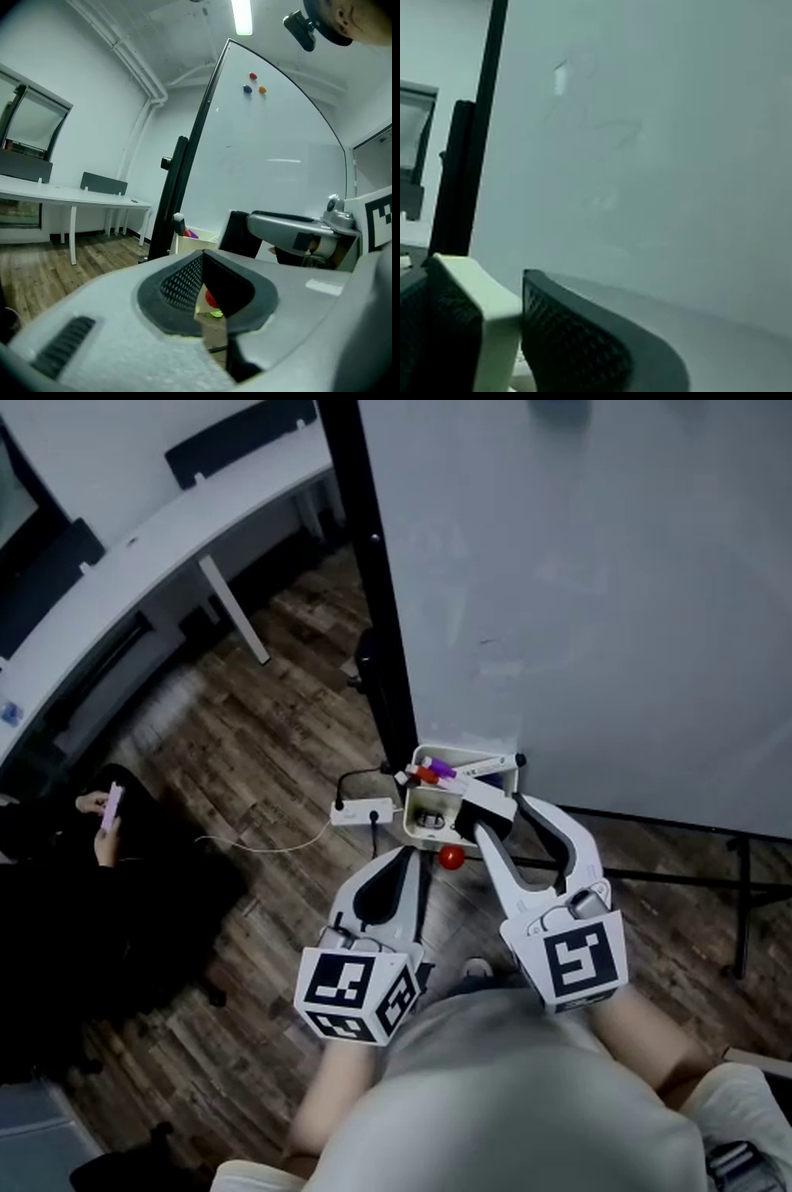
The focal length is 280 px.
the spot at pixel (501,0) distance from viewpoint ... 22.1 centimeters
the spot at pixel (683,197) observed depth ... 15.1 centimeters
the spot at pixel (666,71) depth (from camera) ... 15.8 centimeters
the spot at pixel (566,166) camera depth ... 18.1 centimeters
